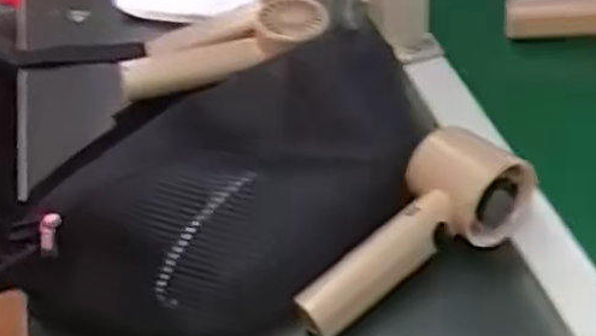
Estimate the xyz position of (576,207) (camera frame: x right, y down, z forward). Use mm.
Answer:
(210, 30, 599)

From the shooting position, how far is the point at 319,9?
0.592 m

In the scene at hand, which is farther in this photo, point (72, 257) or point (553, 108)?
point (553, 108)

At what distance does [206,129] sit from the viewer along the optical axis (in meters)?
0.506

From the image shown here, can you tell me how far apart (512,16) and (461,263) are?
24.7cm

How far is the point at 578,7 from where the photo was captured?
2.041 feet

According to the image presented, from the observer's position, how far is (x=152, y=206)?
46.6 cm

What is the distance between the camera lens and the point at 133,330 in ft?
1.516

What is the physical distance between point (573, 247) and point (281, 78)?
0.732 ft

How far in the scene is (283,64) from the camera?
0.563 metres

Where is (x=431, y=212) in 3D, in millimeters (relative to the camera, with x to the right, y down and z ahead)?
(78, 26, 464)

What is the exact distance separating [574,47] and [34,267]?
1.417 feet

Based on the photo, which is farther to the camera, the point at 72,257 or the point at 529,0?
the point at 529,0

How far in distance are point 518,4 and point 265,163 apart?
0.893 feet

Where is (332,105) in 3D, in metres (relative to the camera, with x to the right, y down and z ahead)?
(0.023, -0.042, 0.526)

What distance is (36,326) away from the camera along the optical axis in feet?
1.537

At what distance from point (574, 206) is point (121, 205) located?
340mm

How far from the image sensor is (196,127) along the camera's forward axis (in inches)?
20.01

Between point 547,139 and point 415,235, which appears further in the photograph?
point 547,139

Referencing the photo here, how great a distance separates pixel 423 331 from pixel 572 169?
21.3 centimetres

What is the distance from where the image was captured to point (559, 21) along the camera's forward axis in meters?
0.618
